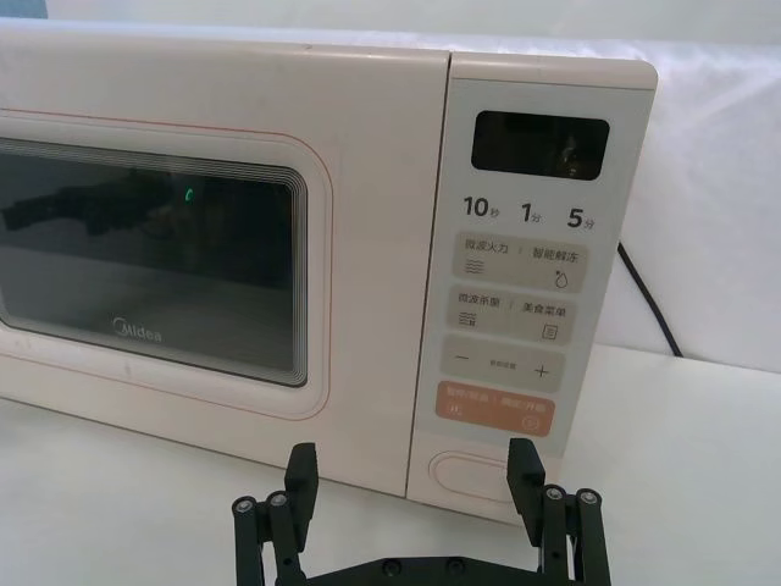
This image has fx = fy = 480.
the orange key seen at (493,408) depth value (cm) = 23.7
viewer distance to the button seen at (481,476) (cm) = 25.4
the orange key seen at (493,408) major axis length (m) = 0.057
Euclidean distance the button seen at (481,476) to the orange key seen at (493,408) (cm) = 4.4
